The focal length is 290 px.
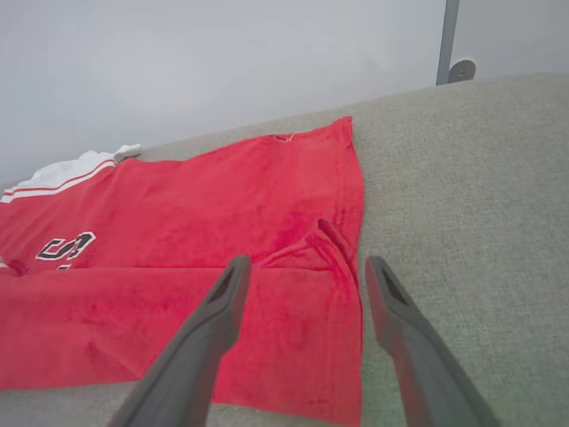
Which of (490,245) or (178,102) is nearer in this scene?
(490,245)

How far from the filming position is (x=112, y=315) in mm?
188

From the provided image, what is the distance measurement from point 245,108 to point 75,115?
11.65 inches

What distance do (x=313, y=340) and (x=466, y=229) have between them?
0.122m

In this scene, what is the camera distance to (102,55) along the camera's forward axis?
1.484 feet

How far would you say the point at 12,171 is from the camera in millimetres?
631

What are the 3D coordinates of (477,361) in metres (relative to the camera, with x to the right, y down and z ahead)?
(0.098, 0.075, 0.135)

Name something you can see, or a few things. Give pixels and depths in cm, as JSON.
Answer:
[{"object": "metal post", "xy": [450, 41], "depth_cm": 42.0}]

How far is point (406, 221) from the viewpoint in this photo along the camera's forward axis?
7.70 inches

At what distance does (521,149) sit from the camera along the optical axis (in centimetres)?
21.5

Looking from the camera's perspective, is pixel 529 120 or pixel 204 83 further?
pixel 204 83

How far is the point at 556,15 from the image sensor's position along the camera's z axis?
410 mm

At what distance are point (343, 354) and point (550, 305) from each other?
116 millimetres

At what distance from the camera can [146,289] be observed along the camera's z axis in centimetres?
18.8

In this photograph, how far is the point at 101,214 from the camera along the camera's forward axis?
27.1 cm

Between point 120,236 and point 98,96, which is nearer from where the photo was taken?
point 120,236

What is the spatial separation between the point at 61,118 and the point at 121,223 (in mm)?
407

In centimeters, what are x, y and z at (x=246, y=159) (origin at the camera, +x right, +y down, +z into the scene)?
(-3.4, -4.8, 26.7)
